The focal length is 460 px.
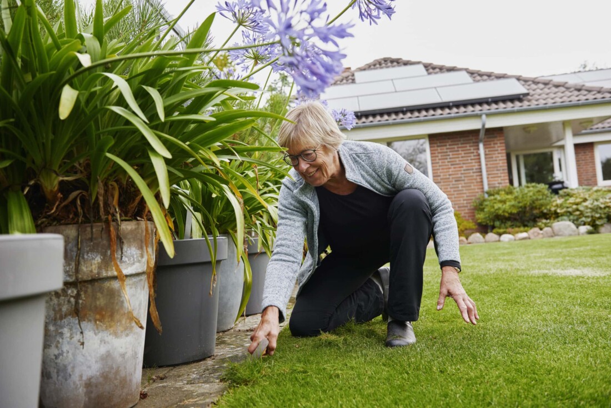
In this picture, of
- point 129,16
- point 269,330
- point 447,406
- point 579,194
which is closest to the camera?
point 447,406

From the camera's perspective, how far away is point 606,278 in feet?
10.2

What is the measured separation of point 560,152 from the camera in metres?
13.8

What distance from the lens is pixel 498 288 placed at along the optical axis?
3080mm

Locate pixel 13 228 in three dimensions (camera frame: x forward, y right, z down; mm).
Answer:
(1094, -702, 59)

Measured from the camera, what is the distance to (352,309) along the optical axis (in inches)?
90.8

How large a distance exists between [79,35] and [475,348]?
1.66 m

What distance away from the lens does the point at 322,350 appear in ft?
5.94

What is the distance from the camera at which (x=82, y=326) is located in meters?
1.22

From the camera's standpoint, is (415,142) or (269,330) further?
(415,142)

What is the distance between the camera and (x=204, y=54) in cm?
223

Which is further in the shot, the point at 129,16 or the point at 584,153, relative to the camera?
the point at 584,153

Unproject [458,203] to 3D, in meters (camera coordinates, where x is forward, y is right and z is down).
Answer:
(9.94, 3.34, -0.02)

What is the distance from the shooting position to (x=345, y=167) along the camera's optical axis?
208 cm

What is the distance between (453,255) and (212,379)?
1031 mm

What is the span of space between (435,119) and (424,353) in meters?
8.88

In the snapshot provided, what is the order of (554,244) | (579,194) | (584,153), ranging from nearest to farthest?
(554,244) < (579,194) < (584,153)

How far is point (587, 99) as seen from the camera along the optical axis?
990 centimetres

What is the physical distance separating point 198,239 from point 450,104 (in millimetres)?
9511

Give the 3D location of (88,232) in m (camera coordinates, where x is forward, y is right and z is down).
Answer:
(1.24, -0.59, 0.08)

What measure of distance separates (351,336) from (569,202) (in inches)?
349

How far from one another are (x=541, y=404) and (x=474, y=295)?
1.82 meters

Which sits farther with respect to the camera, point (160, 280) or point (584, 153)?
point (584, 153)
